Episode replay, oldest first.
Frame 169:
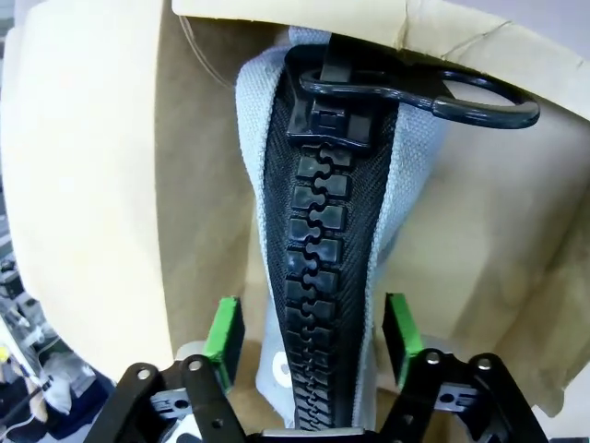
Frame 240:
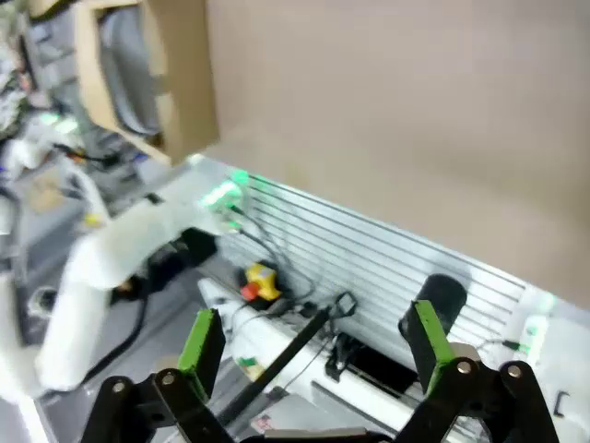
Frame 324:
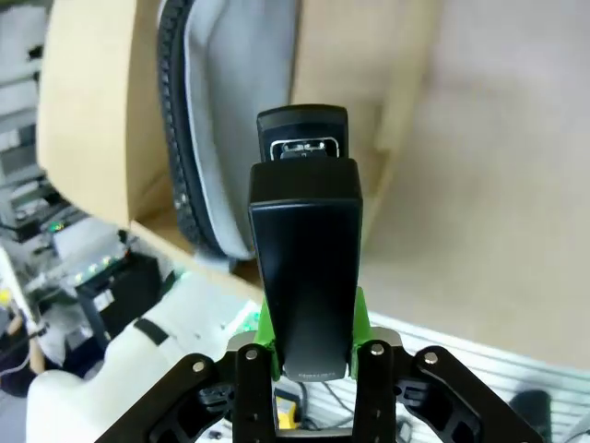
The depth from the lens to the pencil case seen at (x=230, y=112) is 20 centimeters.
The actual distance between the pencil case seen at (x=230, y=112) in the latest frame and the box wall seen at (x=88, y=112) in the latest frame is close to 15 centimeters.
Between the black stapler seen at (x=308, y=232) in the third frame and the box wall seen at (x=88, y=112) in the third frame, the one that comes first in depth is the black stapler.
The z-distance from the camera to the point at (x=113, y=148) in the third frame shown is 24 centimeters.
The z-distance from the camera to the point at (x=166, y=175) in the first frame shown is 12 centimeters.
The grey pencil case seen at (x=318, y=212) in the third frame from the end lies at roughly 9 centimeters from the camera.
